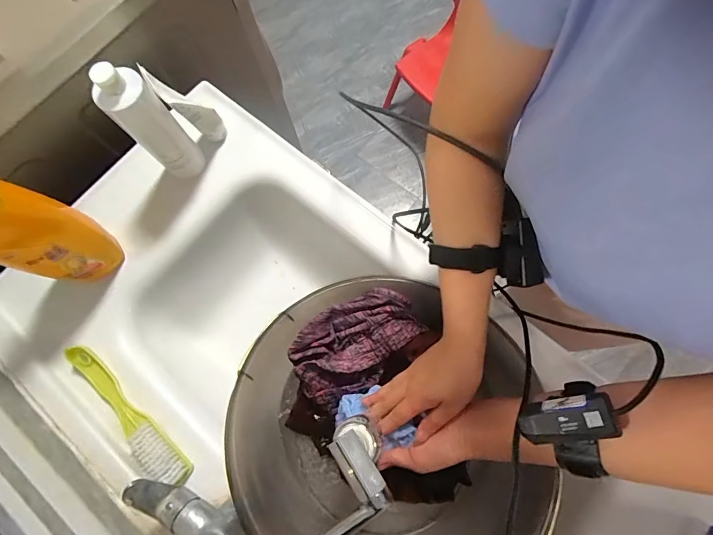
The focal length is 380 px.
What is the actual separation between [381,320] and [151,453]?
0.342 meters

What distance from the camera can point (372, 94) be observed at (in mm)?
1564

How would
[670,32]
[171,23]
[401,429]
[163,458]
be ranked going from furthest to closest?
[171,23] > [163,458] > [401,429] > [670,32]

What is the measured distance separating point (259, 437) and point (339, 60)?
1560mm

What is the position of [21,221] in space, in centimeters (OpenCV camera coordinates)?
(-37.9, -5.2, 43.3)

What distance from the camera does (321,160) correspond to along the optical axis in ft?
5.012

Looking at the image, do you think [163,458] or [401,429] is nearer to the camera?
[401,429]

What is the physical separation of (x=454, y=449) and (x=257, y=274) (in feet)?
1.436

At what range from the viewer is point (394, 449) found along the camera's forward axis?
0.450m

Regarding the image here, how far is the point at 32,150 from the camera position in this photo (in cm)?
58.0

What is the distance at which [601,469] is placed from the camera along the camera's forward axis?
0.326 metres

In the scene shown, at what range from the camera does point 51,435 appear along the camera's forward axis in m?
0.483

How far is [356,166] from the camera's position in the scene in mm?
1520

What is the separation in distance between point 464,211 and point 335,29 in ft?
5.143

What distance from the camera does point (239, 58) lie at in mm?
739

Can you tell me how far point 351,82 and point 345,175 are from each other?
0.420 metres

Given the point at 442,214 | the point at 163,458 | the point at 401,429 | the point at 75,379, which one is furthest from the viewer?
the point at 75,379

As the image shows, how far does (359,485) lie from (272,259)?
1.459 feet

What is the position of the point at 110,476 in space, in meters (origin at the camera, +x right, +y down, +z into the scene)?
(-0.309, 0.263, 0.481)

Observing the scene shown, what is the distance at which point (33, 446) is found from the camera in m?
0.448

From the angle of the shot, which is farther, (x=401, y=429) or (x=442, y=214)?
(x=401, y=429)

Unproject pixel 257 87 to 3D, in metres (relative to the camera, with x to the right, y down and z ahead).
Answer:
(-0.205, -0.375, 0.797)
